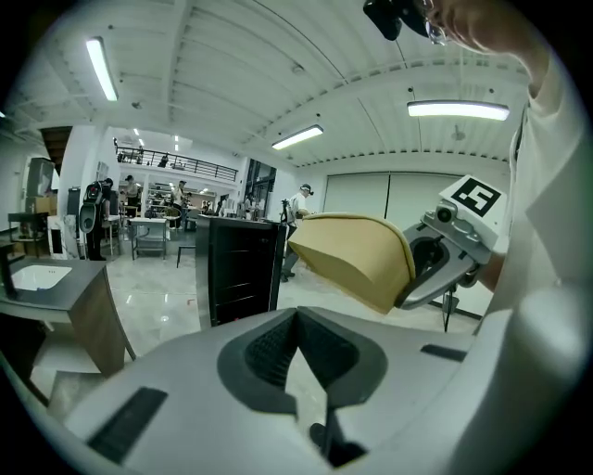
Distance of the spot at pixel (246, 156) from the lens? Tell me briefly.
I'd say 11.1 feet.
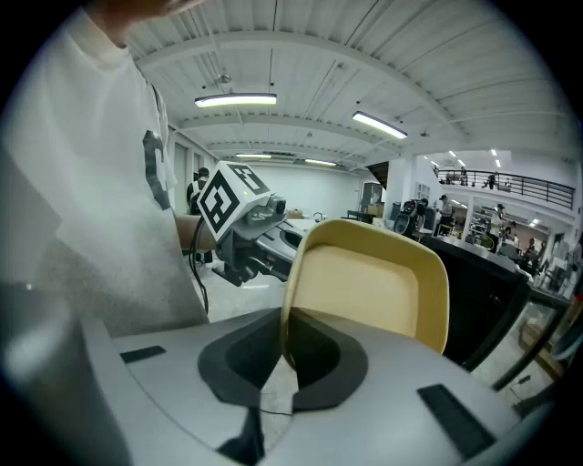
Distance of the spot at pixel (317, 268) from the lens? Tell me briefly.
I'd say 0.4 feet.
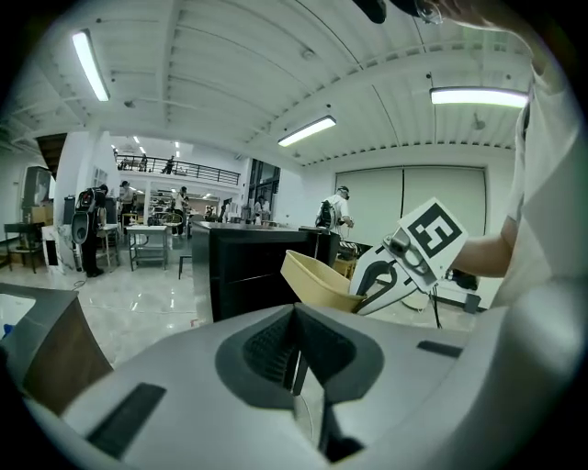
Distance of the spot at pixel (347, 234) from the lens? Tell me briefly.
I'd say 11.4 feet.
